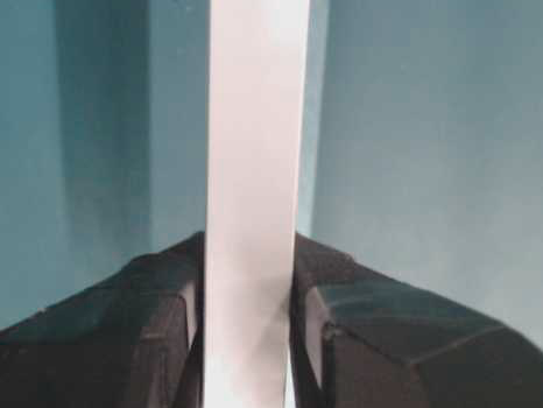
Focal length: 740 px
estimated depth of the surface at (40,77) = 0.269 meters.
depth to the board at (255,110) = 0.117 meters.
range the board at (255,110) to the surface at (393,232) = 0.183 meters.
